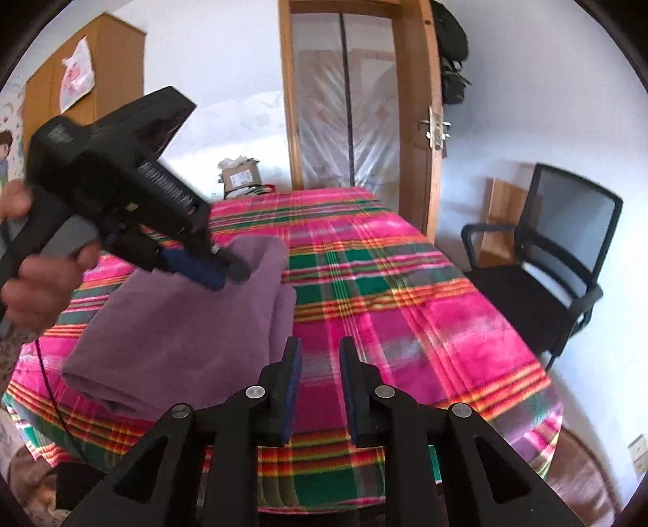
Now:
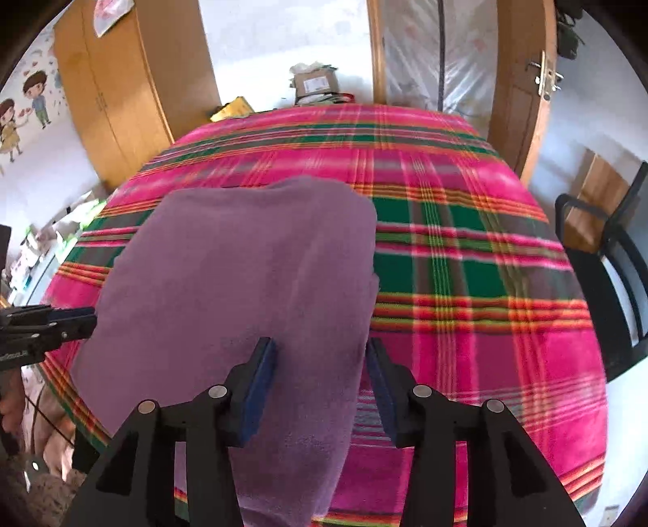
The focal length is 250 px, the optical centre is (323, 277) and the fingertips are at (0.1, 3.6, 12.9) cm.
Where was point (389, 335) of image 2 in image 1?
[303, 325]
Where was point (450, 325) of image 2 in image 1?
[349, 313]
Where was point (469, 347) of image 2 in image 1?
[366, 321]
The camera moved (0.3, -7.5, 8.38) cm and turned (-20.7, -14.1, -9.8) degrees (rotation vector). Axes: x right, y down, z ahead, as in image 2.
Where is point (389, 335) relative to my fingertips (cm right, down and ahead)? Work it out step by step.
In image 1: (303, 325)
Lens distortion: small
With the camera's turn undone = (303, 325) rotated by (20.7, 14.1, 9.8) degrees = (365, 235)
Disparity in y = 235 − 335 = -100 px
Pixels from centre = 235 − 277 = -42 px
Depth = (focal length × move down − pixels from centre × move ahead) / disparity = (250 × (-7.5) − (-42) × 8.38) / (-100) = (-1875 − (-351.96)) / (-100) = -1523.04 / (-100) = 15.2 cm
Right of the camera ≈ 4.2 cm
Down from the camera ≈ 3.7 cm
From the fingertips = (right, down, depth) − fingertips = (4.2, 3.7, 15.2) − (0.1, 3.6, 12.9) = (4.1, 0.1, 2.3) cm
Between the fingers? no
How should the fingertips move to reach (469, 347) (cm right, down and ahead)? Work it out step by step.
In image 1: (366, 321)
Lens distortion: too large to triangulate
Depth ≈ 13.7 cm
Right of the camera ≈ 9.4 cm
Down from the camera ≈ 4.5 cm
From the fingertips = (right, down, depth) − fingertips = (9.4, 4.5, 13.7) − (0.1, 3.6, 12.9) = (9.3, 0.9, 0.8) cm
Between the fingers? no
